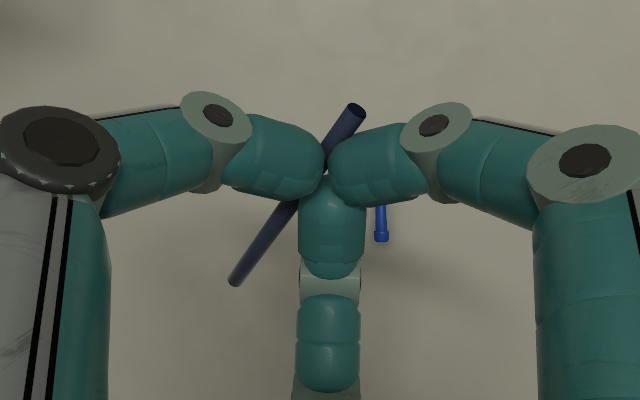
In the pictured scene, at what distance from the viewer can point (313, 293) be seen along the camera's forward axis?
5.14 inches

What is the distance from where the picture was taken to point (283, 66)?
256 millimetres

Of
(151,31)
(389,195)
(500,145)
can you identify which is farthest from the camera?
(151,31)

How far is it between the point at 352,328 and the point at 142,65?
19.7 centimetres

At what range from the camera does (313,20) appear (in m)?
0.252

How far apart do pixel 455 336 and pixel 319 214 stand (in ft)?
0.585

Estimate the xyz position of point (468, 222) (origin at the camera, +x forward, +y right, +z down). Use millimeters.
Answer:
(259, 79, 12)

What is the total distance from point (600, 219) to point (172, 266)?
0.240 metres

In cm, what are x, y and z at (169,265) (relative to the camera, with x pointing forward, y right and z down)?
(27.2, -8.4, 3.6)

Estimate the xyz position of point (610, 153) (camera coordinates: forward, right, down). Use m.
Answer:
(0.074, 0.044, -0.007)

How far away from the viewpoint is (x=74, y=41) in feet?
0.855

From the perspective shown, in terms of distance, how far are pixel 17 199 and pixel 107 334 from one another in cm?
2.2

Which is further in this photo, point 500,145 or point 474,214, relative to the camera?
point 474,214

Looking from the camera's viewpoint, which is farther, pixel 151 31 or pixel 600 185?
pixel 151 31

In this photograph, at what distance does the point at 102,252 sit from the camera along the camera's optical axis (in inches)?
2.74

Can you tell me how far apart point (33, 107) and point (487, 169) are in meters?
0.077

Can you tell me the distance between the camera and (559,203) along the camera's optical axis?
0.241ft

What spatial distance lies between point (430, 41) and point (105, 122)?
202 millimetres

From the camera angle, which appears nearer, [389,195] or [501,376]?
[389,195]

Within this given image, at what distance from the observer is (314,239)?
12.4 cm

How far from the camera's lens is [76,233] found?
0.066 m

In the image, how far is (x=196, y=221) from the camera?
0.268m

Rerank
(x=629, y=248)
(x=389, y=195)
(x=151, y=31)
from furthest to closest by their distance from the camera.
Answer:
(x=151, y=31)
(x=389, y=195)
(x=629, y=248)
